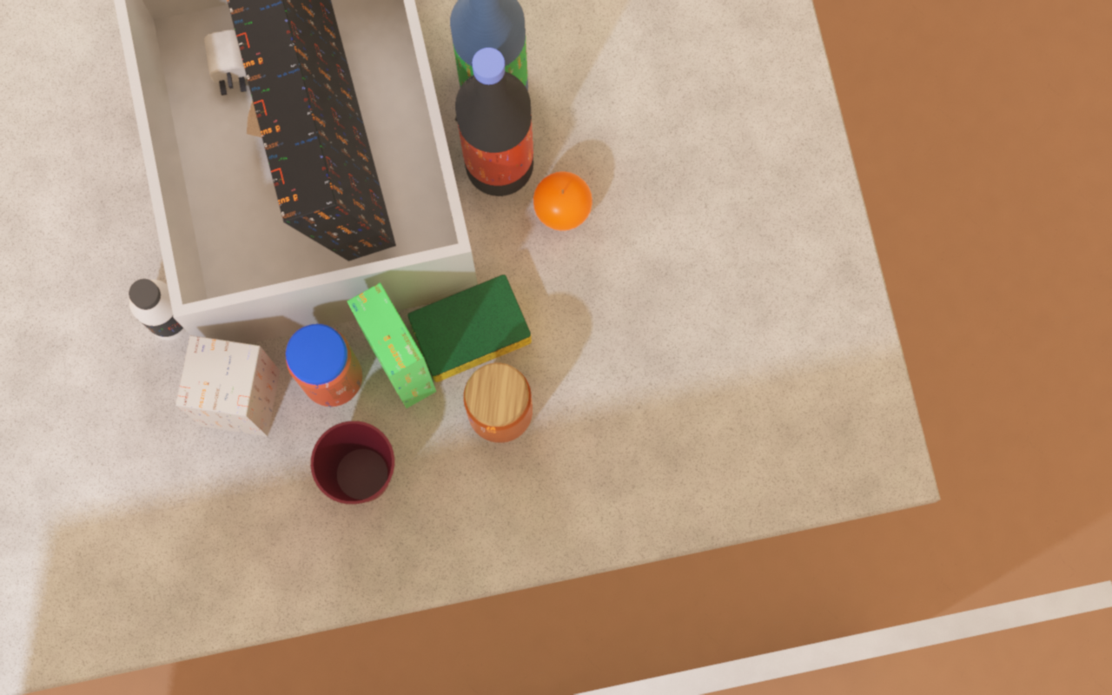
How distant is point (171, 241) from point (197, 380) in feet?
0.466

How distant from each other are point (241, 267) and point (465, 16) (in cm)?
38.9

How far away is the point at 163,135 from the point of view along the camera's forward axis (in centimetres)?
182.9

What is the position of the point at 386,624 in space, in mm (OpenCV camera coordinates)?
(-244, 398, 2487)

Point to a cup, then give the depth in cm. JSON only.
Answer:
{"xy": [353, 462], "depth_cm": 183.8}

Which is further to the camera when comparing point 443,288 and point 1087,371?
point 1087,371

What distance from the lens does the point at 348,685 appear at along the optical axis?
2469 mm

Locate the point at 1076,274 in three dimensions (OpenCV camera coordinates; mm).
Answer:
(781, -110, 2593)

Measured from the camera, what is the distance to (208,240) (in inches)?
74.45

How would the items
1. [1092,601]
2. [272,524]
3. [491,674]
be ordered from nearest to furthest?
[1092,601] → [272,524] → [491,674]

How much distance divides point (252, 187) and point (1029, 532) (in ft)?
4.167

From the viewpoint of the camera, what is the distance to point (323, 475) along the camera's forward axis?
1782mm

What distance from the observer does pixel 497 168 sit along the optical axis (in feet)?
5.932

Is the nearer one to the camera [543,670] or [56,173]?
[56,173]

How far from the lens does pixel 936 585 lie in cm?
249.7

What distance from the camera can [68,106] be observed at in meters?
1.927

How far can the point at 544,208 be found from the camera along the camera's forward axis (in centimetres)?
184.9

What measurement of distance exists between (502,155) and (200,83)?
39.1 centimetres
